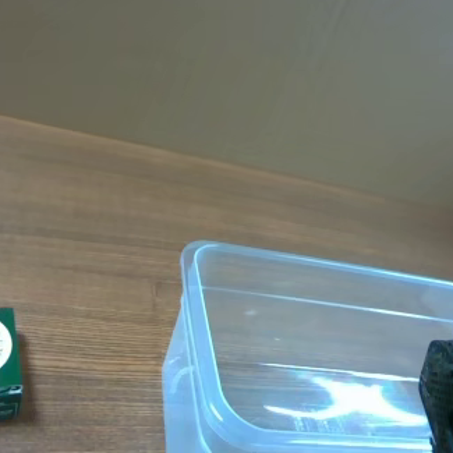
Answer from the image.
Input: Suppose the photo fades out column by column, beginning on the left. Is the container at 304,335 gone before the middle of the picture?
Output: no
Input: Moving the container at 304,335 away from the photo's centre by pulling: which side is the puller on, right or left?
Output: right
